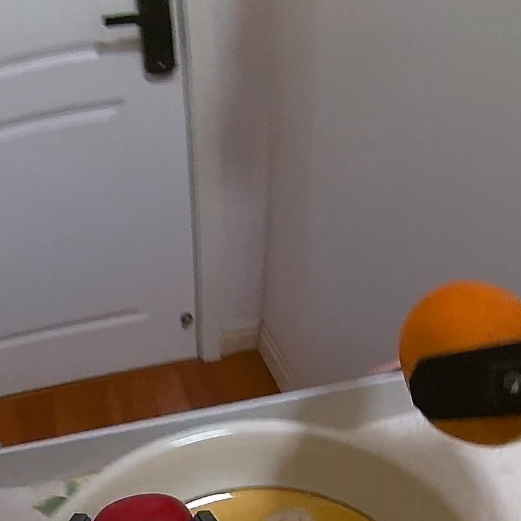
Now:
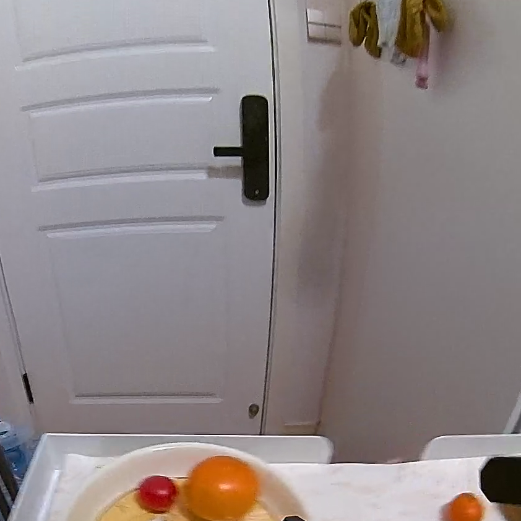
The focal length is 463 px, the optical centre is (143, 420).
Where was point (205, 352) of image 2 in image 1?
[120, 263]
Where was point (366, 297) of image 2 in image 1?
[314, 172]
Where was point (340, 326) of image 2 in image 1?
[277, 210]
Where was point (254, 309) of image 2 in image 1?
[172, 204]
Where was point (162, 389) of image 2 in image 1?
[76, 316]
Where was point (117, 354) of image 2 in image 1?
[16, 285]
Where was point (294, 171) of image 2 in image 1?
[205, 38]
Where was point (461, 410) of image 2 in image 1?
hidden
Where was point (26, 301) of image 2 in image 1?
out of view
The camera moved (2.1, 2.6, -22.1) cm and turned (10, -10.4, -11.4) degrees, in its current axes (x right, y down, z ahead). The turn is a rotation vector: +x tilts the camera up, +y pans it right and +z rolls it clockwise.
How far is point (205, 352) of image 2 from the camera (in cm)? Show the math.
Match in image 1: (120, 263)
Lens distortion: too large to triangulate
Depth ~ 133.2 cm
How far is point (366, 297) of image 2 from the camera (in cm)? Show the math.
Match in image 1: (314, 172)
Lens distortion: too large to triangulate
Depth ~ 96.0 cm
